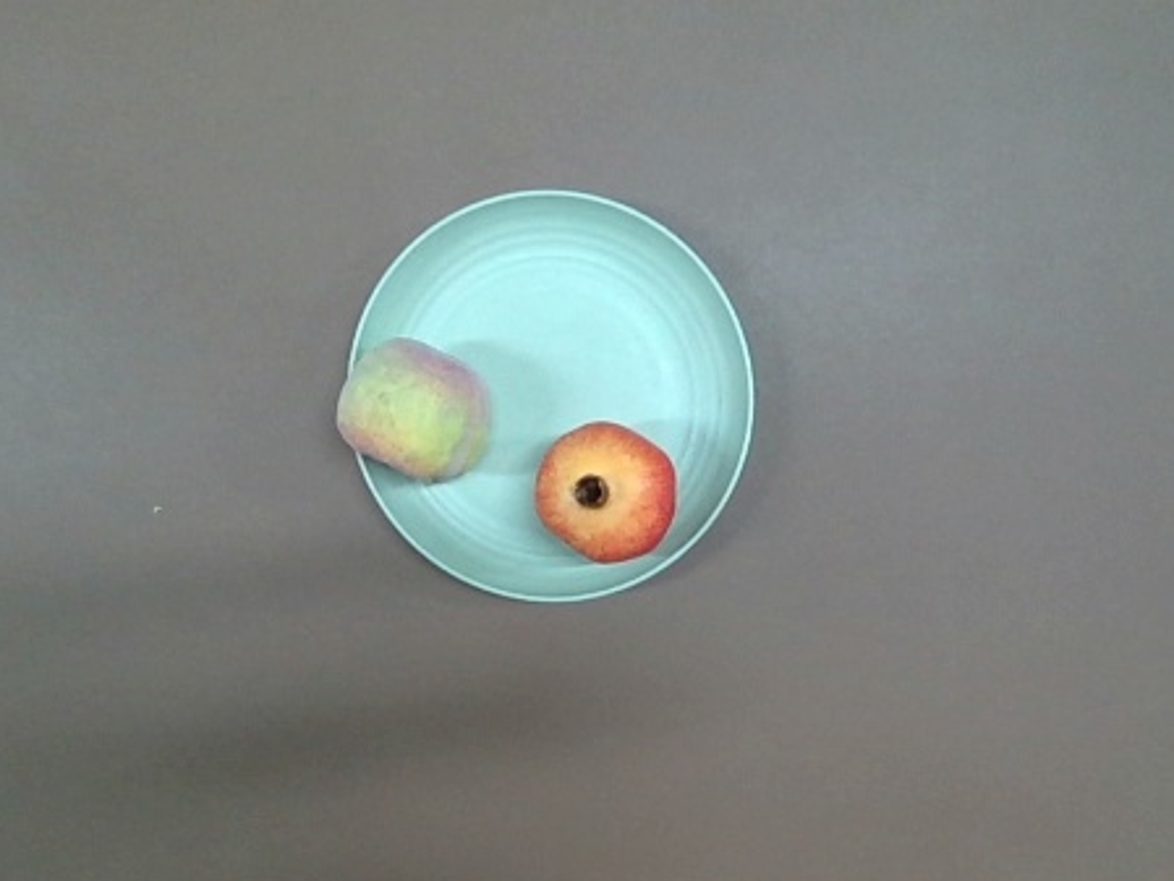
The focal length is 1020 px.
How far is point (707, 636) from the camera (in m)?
0.605
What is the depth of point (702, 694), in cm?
61.2
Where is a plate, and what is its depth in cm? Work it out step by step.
Position in the image: (589, 317)
Edge pixels: (551, 192), (551, 599)
Apparent size = 599 - 192 = 407 px
True size ≈ 22.2 cm
Distance = focal length * true size / apparent size = 1020 * 22.2 / 407 = 55.6 cm
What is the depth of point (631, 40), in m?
0.543
